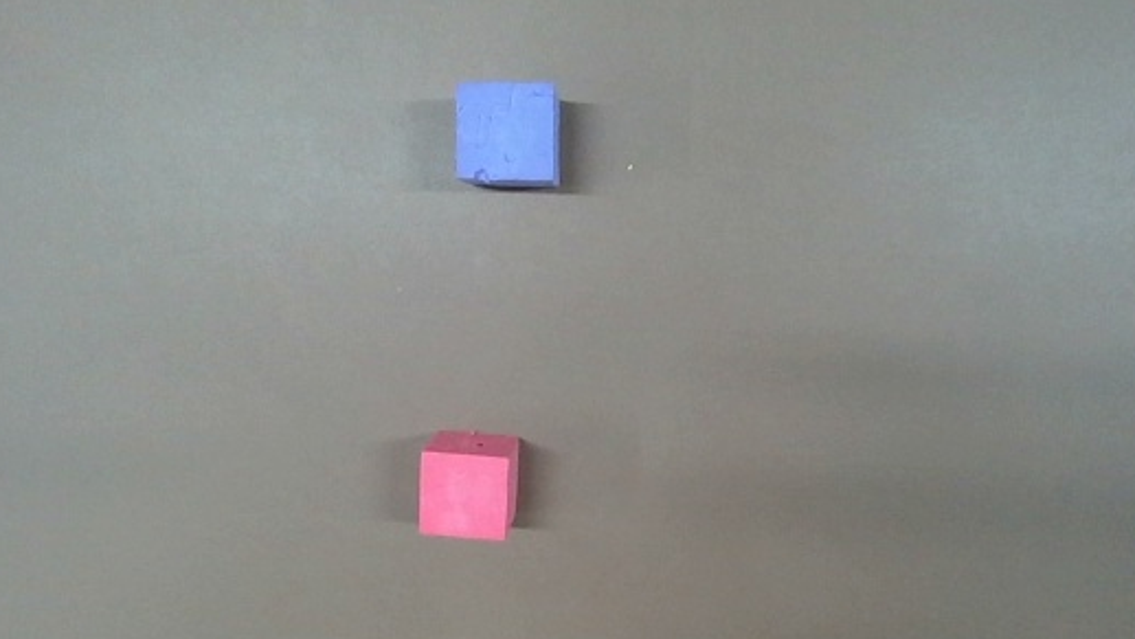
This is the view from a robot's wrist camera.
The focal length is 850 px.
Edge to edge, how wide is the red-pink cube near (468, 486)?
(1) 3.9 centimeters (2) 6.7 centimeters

2

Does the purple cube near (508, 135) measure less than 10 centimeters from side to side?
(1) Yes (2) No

1

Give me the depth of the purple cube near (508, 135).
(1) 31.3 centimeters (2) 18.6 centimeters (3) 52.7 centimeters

3

